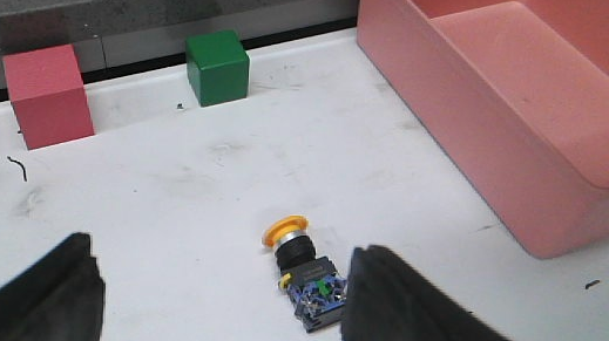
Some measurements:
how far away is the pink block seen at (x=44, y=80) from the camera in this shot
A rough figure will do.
0.48 m
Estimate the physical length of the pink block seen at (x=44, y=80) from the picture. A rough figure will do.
0.08 m
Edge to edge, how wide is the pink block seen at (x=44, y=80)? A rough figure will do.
0.06 m
